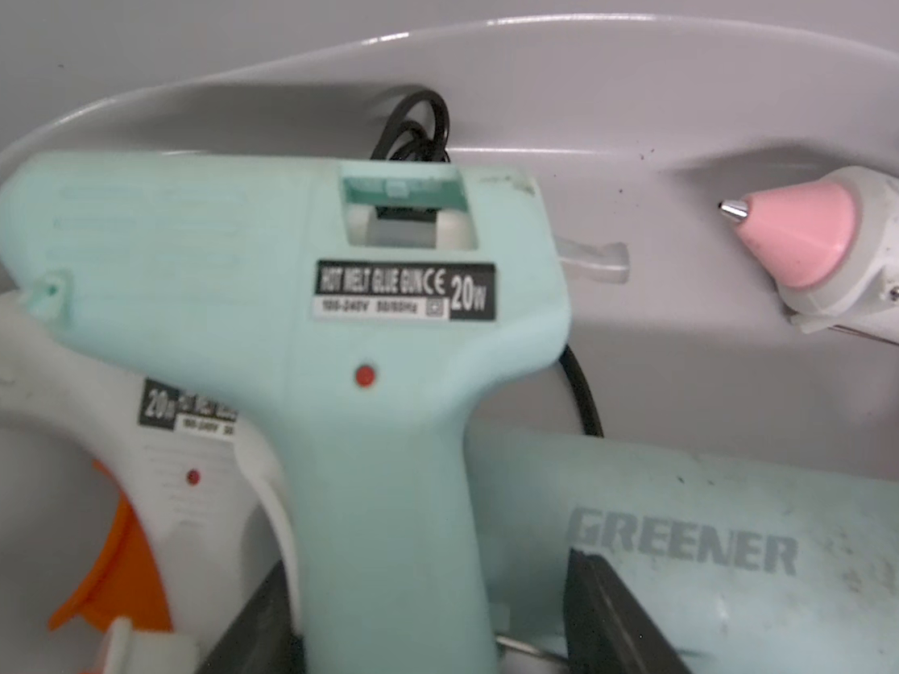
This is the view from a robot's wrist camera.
Image vertical correction to aim the gripper at the mint-green hot melt glue gun at column 345, row 295 - up
forward gap from fingertips along the gripper's axis to the mint-green hot melt glue gun at column 345, row 295 - 0.9 centimeters
the mint-green hot melt glue gun at column 345, row 295 lateral displacement from the gripper axis - left 1.4 centimeters
